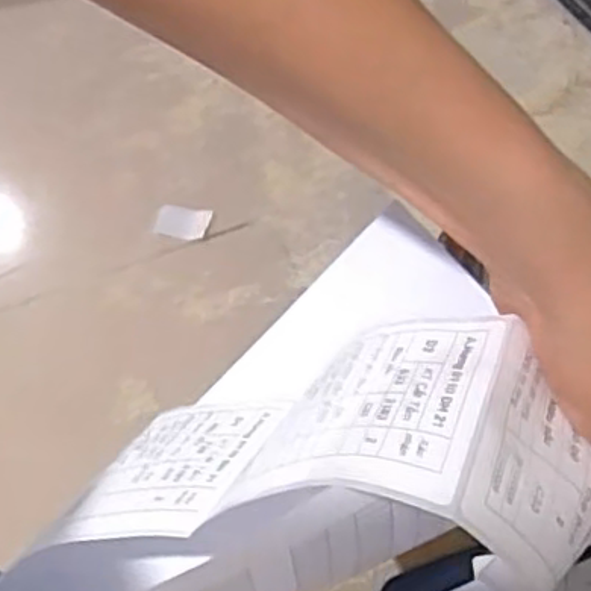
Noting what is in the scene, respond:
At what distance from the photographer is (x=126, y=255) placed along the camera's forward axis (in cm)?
179.4

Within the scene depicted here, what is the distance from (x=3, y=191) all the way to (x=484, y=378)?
1852 millimetres

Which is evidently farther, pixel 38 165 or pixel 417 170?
pixel 38 165

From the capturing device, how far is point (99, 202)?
1.907m

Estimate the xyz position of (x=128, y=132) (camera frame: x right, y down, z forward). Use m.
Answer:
(-0.351, -0.345, 2.015)

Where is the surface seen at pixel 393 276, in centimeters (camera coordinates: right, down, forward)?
(4.1, -0.8, 37.1)

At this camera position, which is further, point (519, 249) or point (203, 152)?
point (203, 152)

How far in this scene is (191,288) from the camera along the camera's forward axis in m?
1.691

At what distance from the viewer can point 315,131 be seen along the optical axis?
28.9 cm

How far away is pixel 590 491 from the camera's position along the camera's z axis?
0.291 metres

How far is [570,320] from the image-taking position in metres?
0.269

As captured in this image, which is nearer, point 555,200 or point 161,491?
point 555,200

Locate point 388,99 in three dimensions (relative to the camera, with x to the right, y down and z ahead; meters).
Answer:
(0.027, -0.056, 0.263)

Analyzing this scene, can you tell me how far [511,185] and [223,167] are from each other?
161.0cm

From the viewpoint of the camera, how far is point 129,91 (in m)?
2.092

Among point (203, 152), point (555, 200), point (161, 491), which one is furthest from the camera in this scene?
point (203, 152)

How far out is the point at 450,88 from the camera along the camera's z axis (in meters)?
0.258

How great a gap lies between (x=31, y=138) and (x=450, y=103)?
1941 millimetres

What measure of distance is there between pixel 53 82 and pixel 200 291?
2.474 ft

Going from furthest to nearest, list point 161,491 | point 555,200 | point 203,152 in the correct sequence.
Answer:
point 203,152 > point 161,491 > point 555,200

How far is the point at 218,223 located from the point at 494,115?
154.0 centimetres

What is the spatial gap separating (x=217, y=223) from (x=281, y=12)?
5.032 ft

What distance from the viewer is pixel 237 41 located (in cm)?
26.9
